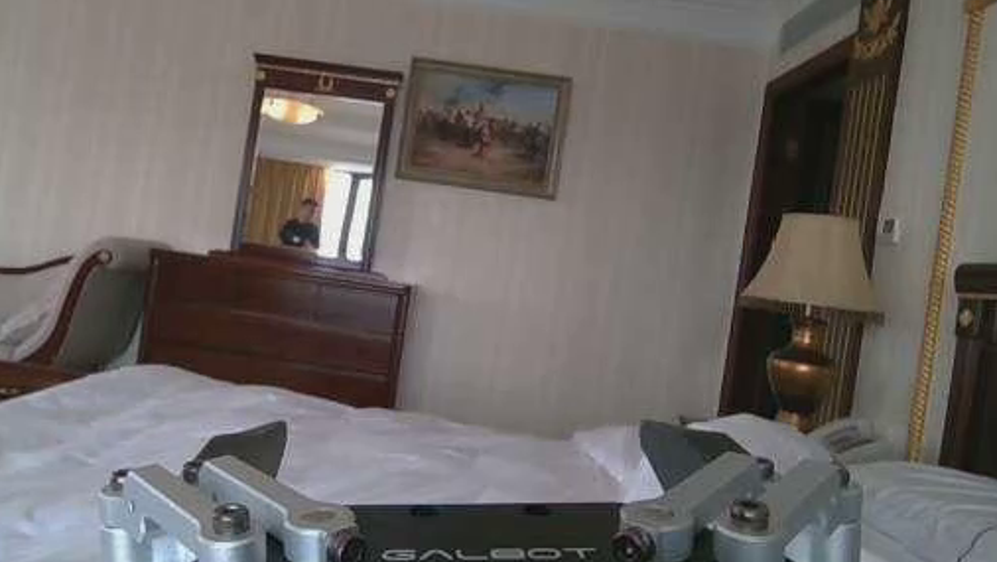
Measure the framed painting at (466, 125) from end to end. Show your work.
Physical span: about 76.9 cm
Edge pixels: (405, 117), (563, 139)
Span in the image = sqrt((563 - 405)^2 + (139 - 117)^2) = 160 px
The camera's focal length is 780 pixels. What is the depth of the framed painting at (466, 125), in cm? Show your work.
Distance = focal length * physical span / span in the image = 780 * 76.9 / 160 = 374.9 cm
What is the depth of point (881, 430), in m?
2.338
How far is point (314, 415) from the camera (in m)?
1.637
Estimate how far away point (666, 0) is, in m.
3.739
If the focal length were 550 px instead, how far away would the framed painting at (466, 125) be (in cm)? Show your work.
Distance = focal length * physical span / span in the image = 550 * 76.9 / 160 = 264.3 cm
